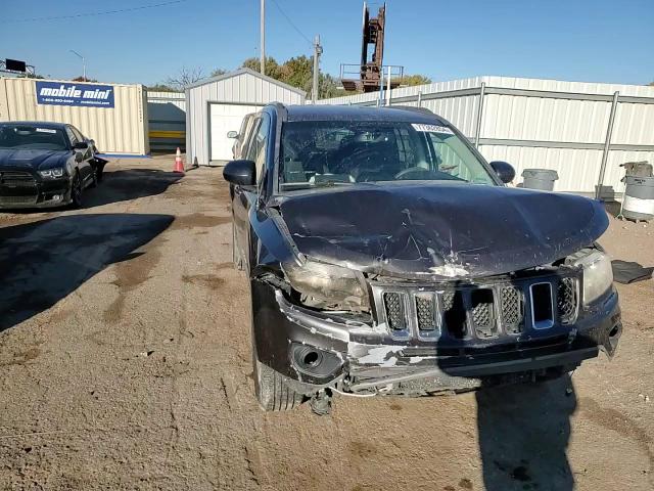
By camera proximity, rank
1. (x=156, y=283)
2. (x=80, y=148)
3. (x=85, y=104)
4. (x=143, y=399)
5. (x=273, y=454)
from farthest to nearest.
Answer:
(x=85, y=104) > (x=80, y=148) > (x=156, y=283) > (x=143, y=399) > (x=273, y=454)

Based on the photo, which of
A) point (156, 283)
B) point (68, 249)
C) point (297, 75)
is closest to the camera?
point (156, 283)

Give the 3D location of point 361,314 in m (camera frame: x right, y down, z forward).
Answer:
(0.16, 0.33, 2.31)

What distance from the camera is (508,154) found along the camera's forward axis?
10641mm

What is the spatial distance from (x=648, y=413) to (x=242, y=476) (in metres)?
2.55

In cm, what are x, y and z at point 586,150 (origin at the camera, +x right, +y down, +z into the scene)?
(600, -219, 1122)

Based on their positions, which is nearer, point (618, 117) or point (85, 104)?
point (618, 117)

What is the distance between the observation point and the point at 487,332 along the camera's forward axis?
2.31 meters

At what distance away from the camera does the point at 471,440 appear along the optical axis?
2.81m

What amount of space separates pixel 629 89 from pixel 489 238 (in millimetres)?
11149

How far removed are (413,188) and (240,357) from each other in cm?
186

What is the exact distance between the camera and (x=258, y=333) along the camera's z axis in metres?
2.51

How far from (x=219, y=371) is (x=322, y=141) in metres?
1.86

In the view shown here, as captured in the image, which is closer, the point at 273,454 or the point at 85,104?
the point at 273,454

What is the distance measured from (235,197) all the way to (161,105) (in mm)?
23464

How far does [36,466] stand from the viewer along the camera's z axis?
249 centimetres

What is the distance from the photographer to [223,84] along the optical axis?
18703 millimetres

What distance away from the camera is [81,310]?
461cm

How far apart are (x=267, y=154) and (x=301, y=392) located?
185 centimetres

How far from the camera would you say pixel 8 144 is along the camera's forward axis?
964 cm

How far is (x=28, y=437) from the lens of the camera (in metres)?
2.73

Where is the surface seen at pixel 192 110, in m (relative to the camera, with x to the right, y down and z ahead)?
(-5.12, -5.12, 18.44)
